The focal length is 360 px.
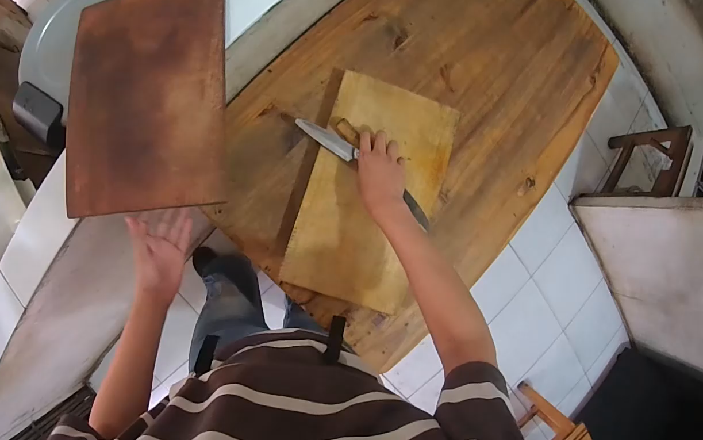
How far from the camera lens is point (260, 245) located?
64.0 centimetres

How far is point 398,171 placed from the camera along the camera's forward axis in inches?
22.24

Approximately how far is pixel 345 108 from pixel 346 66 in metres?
0.11

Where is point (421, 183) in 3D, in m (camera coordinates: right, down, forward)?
(0.129, -0.067, 0.641)

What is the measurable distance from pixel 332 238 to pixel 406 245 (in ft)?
0.59

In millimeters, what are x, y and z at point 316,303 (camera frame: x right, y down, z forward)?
(-66, 161, 667)

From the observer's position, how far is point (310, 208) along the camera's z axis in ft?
2.01

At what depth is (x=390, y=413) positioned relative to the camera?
0.33 metres

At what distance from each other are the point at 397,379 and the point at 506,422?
4.369ft

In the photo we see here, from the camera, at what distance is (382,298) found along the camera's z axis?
635 millimetres

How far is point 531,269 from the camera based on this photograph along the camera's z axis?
5.144 feet

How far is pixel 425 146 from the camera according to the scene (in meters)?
0.64

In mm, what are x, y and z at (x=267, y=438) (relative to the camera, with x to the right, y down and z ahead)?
(-67, 194, 265)

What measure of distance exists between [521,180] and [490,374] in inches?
19.63

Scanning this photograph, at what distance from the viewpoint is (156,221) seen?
1.639 ft

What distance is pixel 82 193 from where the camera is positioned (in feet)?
1.44
